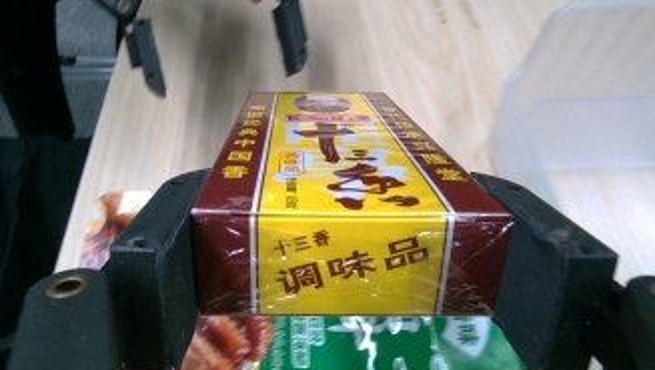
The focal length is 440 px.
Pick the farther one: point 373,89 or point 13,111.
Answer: point 13,111
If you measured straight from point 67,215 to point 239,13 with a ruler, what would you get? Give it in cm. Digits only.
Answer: 21.0
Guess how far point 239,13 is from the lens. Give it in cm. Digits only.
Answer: 35.7
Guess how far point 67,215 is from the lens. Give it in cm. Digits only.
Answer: 30.6
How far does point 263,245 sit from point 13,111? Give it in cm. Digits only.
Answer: 49.7
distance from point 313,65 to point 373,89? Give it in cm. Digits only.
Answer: 5.0
